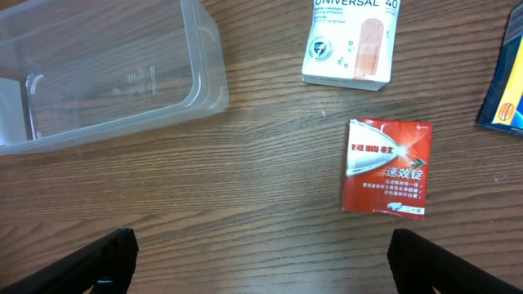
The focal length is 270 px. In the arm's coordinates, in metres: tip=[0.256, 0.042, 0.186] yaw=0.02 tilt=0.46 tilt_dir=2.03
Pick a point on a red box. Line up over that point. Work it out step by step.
Red box: pixel (387, 150)
Spot straight below the gripper: (298, 175)
Offset right in the image ≈ 0.082 m
Offset up in the image ≈ 0.029 m
Image right, in the arm's axes = (cos(yaw), sin(yaw)) = (cos(0.02), sin(0.02)) = (1.000, 0.020)
Image up, in the arm's axes = (-sin(yaw), cos(yaw)) = (-0.020, 1.000)
Move = offset right · image right + offset up · image up = 0.082 · (1.000, 0.020) + 0.029 · (-0.020, 1.000) = (0.081, 0.031) m
Target = tip + move = (0.256, 0.042) + (0.081, 0.031) = (0.337, 0.073) m
Length of the move = √(0.081² + 0.031²) = 0.087 m
Lined up already (within 0.02 m)? 0.087 ≥ 0.02, so no
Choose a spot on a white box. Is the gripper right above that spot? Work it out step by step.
White box: pixel (347, 61)
Spot straight below the gripper: (298, 175)
Offset right in the image ≈ 0.046 m
Offset up in the image ≈ 0.109 m
Image right, in the arm's axes = (cos(yaw), sin(yaw)) = (cos(0.02), sin(0.02)) = (1.000, 0.020)
Image up, in the arm's axes = (-sin(yaw), cos(yaw)) = (-0.020, 1.000)
Move = offset right · image right + offset up · image up = 0.046 · (1.000, 0.020) + 0.109 · (-0.020, 1.000) = (0.044, 0.110) m
Target = tip + move = (0.256, 0.042) + (0.044, 0.110) = (0.300, 0.152) m
Length of the move = √(0.044² + 0.110²) = 0.118 m
Lined up (within 0.02 m)? 0.118 ≥ 0.02, so no
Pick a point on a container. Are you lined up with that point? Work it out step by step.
Container: pixel (111, 62)
Spot straight below the gripper: (298, 175)
Offset right in the image ≈ -0.241 m
Offset up in the image ≈ 0.140 m
Image right, in the arm's axes = (cos(yaw), sin(yaw)) = (cos(0.02), sin(0.02)) = (1.000, 0.020)
Image up, in the arm's axes = (-sin(yaw), cos(yaw)) = (-0.020, 1.000)
Move = offset right · image right + offset up · image up = -0.241 · (1.000, 0.020) + 0.140 · (-0.020, 1.000) = (-0.244, 0.135) m
Target = tip + move = (0.256, 0.042) + (-0.244, 0.135) = (0.012, 0.177) m
Length of the move = √((-0.244)² + 0.135²) = 0.279 m
Lined up (within 0.02 m)? 0.279 ≥ 0.02, so no
